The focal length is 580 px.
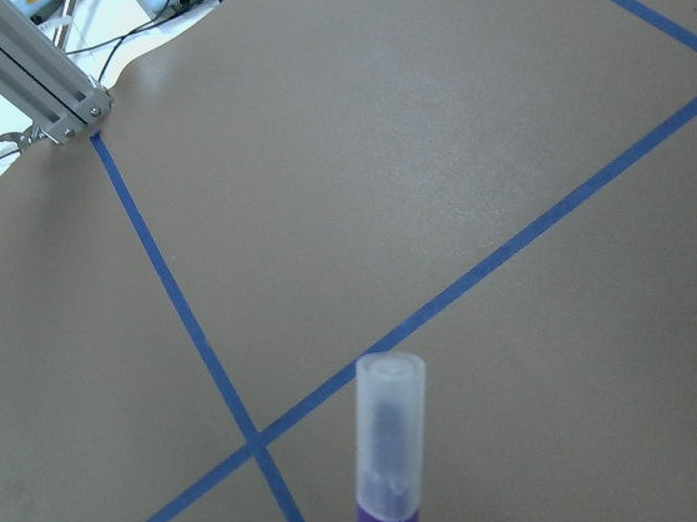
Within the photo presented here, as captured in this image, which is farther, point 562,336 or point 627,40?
point 627,40

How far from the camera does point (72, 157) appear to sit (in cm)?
55.7

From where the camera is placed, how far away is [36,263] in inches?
20.28

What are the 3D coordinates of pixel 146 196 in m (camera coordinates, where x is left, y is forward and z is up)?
(0.178, 0.503, 0.057)

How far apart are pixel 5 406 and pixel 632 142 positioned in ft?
1.665

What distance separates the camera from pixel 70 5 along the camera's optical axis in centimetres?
83.5

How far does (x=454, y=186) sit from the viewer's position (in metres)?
0.405

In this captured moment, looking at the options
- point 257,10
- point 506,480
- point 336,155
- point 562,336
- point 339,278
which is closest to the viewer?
point 506,480

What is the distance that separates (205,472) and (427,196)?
0.793 ft

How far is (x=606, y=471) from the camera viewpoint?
0.998ft

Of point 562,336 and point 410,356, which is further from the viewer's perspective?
point 410,356

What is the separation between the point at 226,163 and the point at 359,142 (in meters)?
0.119

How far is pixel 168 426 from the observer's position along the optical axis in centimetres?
40.2

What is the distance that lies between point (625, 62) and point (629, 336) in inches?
7.74

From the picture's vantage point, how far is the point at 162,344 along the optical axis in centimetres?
43.2

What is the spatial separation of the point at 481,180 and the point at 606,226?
0.086 metres

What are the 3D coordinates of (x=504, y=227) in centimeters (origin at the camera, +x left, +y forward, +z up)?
(-10.2, 38.0, 2.2)

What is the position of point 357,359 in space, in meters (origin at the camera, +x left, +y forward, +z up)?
(-0.006, 0.376, -0.064)

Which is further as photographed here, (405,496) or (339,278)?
(339,278)

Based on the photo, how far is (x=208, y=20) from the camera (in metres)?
0.574

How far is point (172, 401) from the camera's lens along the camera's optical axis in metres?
0.409

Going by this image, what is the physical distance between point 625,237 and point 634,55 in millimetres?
140

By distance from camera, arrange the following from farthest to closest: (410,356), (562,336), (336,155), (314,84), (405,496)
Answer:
(314,84) → (336,155) → (410,356) → (562,336) → (405,496)
